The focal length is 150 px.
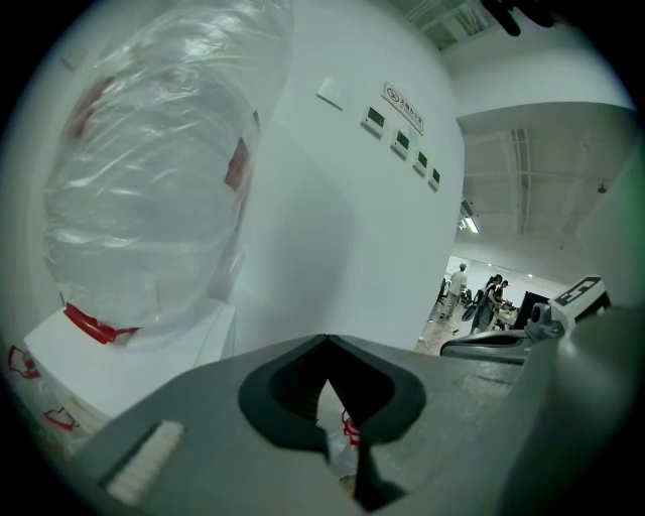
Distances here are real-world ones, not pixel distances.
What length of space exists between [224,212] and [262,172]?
0.184m

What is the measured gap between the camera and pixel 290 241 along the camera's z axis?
1.184 ft

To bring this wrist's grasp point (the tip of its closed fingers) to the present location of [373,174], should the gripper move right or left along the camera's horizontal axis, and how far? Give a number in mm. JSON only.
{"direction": "right", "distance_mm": 142}

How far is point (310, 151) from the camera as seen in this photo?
0.330 meters

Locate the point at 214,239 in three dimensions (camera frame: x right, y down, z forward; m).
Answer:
(-0.147, -0.027, 0.176)

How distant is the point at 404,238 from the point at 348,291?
29.8cm

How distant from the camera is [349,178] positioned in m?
0.388

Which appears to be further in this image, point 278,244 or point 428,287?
point 428,287

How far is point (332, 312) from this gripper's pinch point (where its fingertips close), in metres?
0.367

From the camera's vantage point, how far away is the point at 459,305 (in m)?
3.359

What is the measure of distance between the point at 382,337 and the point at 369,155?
703mm

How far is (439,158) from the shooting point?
0.560 m

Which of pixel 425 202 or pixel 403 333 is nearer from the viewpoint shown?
pixel 425 202

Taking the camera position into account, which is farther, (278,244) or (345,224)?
(345,224)

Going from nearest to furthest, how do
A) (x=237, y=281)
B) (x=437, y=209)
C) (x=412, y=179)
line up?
1. (x=237, y=281)
2. (x=412, y=179)
3. (x=437, y=209)

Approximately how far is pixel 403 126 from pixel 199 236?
71.6cm

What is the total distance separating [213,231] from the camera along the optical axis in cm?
16.5

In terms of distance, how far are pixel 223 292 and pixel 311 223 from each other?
0.893 feet

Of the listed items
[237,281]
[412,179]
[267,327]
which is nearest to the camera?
[237,281]

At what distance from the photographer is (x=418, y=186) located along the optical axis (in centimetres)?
51.8

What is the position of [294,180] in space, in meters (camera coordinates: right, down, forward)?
(-0.070, -0.187, 0.333)

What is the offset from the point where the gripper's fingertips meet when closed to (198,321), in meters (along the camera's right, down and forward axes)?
(-0.212, 0.048, 0.084)

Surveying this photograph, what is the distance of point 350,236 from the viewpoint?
0.427 m

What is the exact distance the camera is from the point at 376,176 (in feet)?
1.391

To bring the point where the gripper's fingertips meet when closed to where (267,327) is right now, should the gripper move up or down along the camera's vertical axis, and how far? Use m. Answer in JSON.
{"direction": "down", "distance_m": 0.130}

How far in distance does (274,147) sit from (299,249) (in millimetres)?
252

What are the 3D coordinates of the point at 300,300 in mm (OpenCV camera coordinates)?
(-64, 113, 405)
